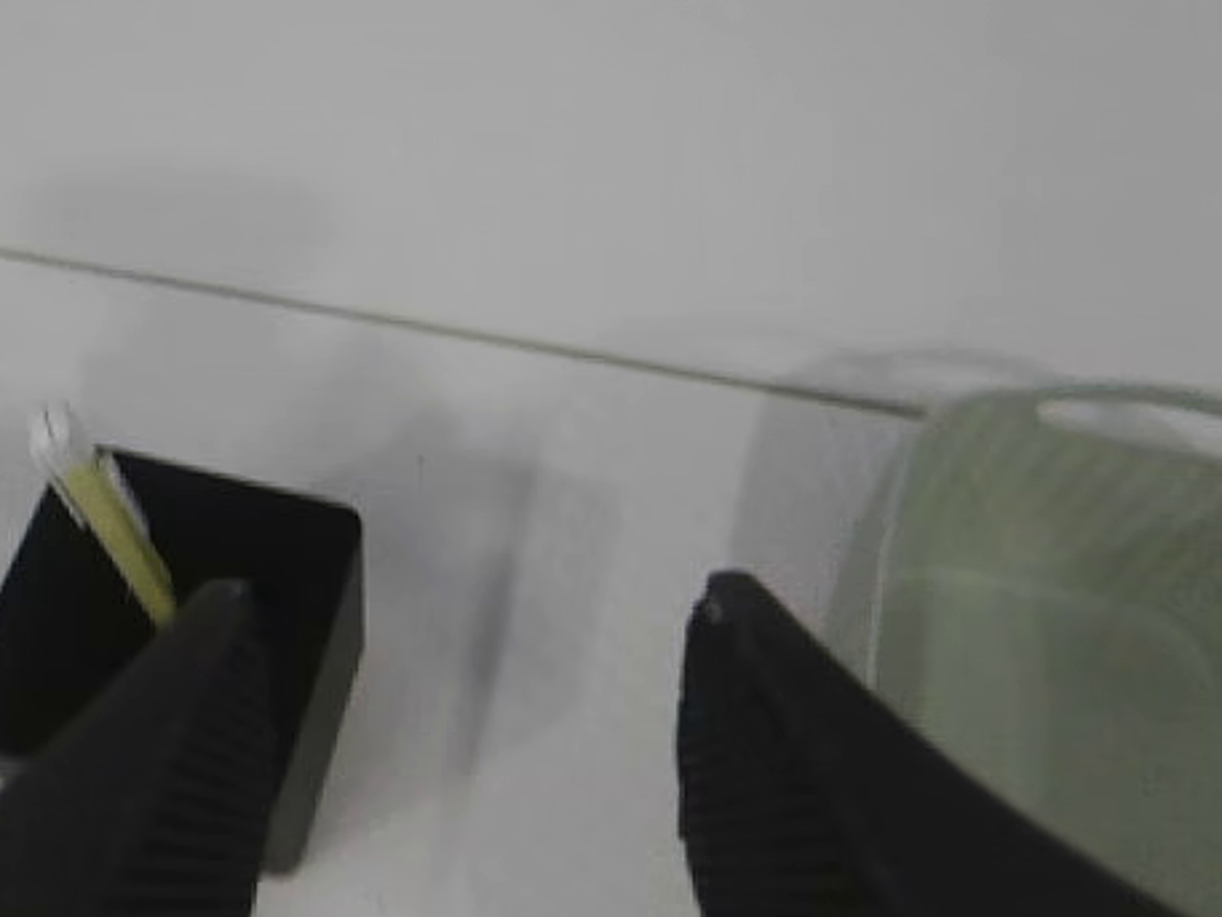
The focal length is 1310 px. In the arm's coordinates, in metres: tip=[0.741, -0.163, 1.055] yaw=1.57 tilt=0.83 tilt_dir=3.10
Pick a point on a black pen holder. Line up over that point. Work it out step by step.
Black pen holder: at (54, 640)
Where the gripper would land: (404, 808)
Offset right in the image ≈ -0.085 m
Offset up in the image ≈ 0.035 m
Image right, in the arm's axes = (cos(yaw), sin(yaw)) = (cos(1.57), sin(1.57)) = (0.001, 1.000)
Image up, in the arm's axes = (-sin(yaw), cos(yaw)) = (-1.000, 0.001)
Move = offset right * image right + offset up * image up = -0.085 * (0.001, 1.000) + 0.035 * (-1.000, 0.001) = (-0.035, -0.085) m
New position = tip + move = (0.741, -0.163) + (-0.035, -0.085) = (0.706, -0.248) m
Distance to move = sqrt((-0.035)^2 + (-0.085)^2) = 0.092 m
Lined up already (within 0.02 m)? 0.092 >= 0.02, so no
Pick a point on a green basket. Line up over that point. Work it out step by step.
Green basket: at (1092, 605)
Where the gripper would land: (404, 808)
Offset right in the image ≈ 0.216 m
Offset up in the image ≈ 0.060 m
Image right, in the arm's axes = (cos(yaw), sin(yaw)) = (cos(1.57), sin(1.57)) = (0.001, 1.000)
Image up, in the arm's axes = (-sin(yaw), cos(yaw)) = (-1.000, 0.001)
Move = offset right * image right + offset up * image up = 0.216 * (0.001, 1.000) + 0.060 * (-1.000, 0.001) = (-0.060, 0.216) m
New position = tip + move = (0.741, -0.163) + (-0.060, 0.216) = (0.681, 0.053) m
Distance to move = sqrt((-0.060)^2 + 0.216^2) = 0.224 m
Lined up already (within 0.02 m)? 0.224 >= 0.02, so no
